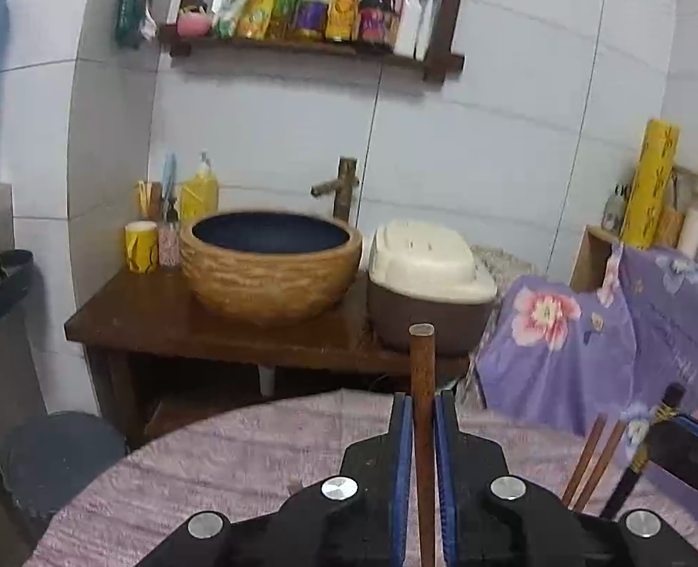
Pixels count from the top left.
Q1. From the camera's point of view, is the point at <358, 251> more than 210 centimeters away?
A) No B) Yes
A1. A)

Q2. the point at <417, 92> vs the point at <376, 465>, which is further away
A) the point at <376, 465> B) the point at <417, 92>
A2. B)

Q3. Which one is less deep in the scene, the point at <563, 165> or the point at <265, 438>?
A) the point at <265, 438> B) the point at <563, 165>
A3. A)

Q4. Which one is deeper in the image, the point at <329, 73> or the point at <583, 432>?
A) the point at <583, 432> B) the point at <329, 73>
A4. B)

